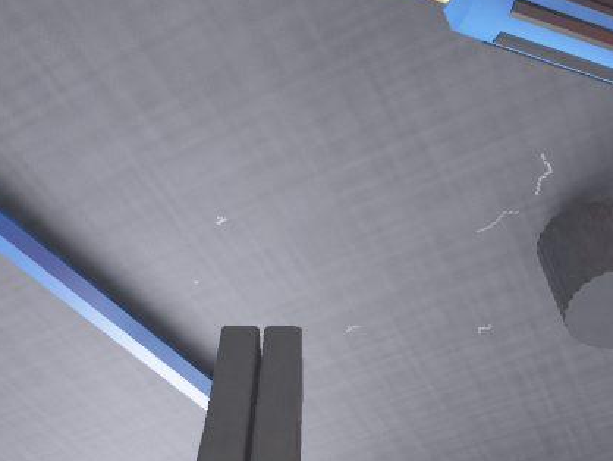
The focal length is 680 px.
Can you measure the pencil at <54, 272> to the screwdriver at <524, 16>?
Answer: 11.7 cm
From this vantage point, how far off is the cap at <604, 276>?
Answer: 13.6 cm
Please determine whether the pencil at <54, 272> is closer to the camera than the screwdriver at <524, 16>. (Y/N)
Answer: N
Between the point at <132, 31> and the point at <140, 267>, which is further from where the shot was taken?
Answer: The point at <140, 267>
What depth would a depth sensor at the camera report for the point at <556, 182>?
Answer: 15.1 cm
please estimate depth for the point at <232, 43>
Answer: 13.5 cm
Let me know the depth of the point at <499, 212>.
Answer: 15.7 cm
